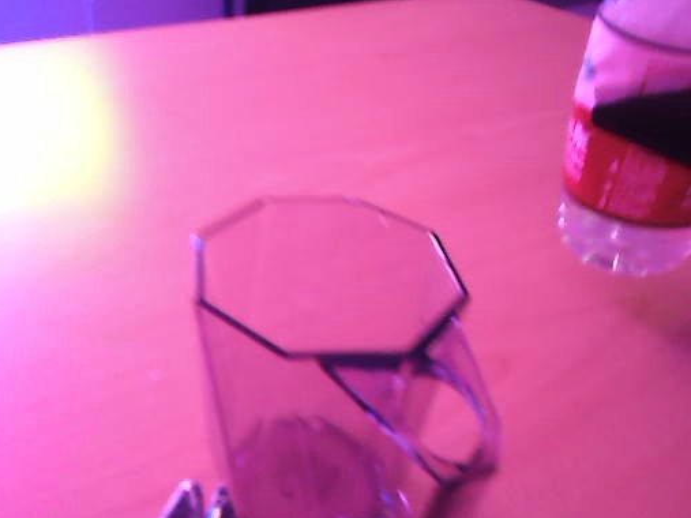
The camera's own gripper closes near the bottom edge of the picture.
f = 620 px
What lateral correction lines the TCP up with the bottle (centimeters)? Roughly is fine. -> 18 cm right
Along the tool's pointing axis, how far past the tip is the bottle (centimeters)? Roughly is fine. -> 21 cm
